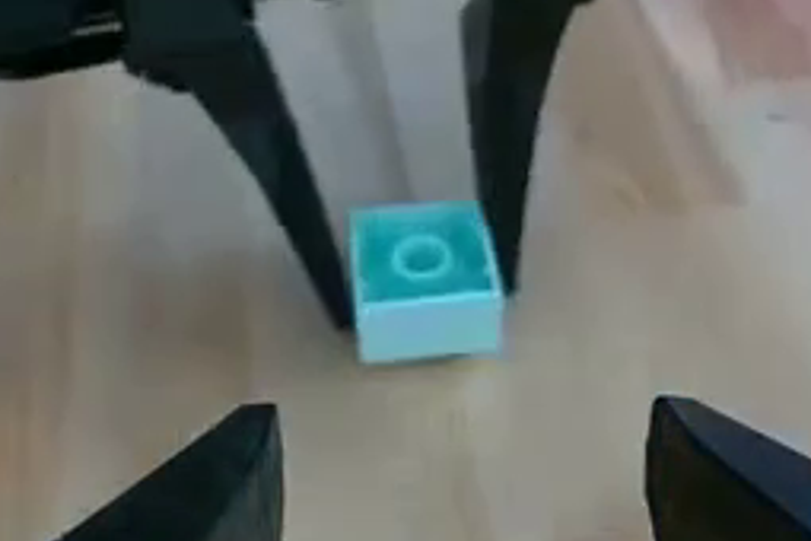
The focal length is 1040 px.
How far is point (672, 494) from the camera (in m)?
0.10
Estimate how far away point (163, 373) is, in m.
0.24
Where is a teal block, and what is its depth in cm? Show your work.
Pixel: (421, 288)
Opposite edges: (418, 201), (434, 356)
Size in pixels = sqrt((434 - 418)^2 + (356 - 201)^2) = 156 px
Real size ≈ 3.6 cm
Distance from the camera = focal length * real size / size in pixels = 1040 * 3.6 / 156 = 24.0 cm
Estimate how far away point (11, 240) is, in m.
0.28
